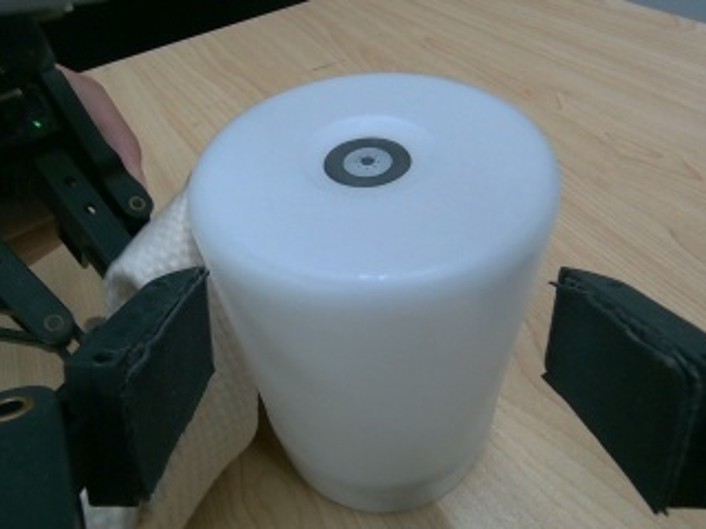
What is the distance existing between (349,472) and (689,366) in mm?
103

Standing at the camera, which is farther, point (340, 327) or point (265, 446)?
point (265, 446)

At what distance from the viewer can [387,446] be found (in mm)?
128

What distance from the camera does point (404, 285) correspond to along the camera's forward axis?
0.292 feet

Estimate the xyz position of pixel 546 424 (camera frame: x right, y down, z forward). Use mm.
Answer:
(74, 61, 185)

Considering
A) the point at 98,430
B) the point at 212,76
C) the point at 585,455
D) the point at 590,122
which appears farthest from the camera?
the point at 212,76

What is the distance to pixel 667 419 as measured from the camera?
66 millimetres

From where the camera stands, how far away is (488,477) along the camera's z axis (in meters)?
0.173

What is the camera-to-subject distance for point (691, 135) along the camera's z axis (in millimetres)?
301

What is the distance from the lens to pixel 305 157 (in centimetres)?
11.3

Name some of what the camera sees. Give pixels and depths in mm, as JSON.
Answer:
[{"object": "cylinder", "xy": [380, 287], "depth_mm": 89}]

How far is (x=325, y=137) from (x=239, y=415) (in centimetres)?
8.8

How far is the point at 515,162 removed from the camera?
10.8cm

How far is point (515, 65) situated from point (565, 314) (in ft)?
1.140

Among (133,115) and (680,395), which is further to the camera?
(133,115)

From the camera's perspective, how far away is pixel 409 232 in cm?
9.6

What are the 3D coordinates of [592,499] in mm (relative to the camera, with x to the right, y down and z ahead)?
(82, 81, 166)

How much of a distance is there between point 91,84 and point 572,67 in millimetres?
344
